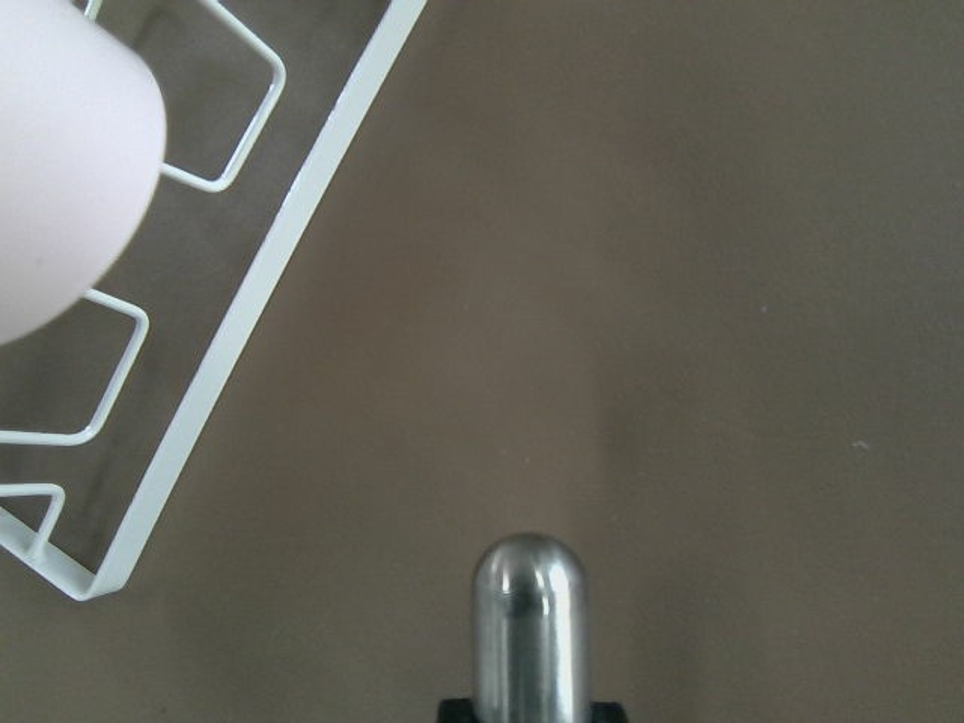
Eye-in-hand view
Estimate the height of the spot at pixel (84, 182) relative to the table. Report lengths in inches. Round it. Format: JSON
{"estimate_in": 4}

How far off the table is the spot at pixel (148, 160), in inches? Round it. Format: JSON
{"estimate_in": 3}

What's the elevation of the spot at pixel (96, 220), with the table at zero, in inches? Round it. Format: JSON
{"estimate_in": 4}

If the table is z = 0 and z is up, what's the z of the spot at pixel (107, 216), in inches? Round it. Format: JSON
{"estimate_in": 4}

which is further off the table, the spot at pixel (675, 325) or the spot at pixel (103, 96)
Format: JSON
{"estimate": "spot at pixel (103, 96)"}

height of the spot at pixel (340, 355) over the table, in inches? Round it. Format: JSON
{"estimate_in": 0}

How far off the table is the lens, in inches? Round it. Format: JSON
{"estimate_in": 8}

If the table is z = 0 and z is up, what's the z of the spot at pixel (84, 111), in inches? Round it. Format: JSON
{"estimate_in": 4}

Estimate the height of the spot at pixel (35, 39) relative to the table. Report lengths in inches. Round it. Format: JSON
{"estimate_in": 4}

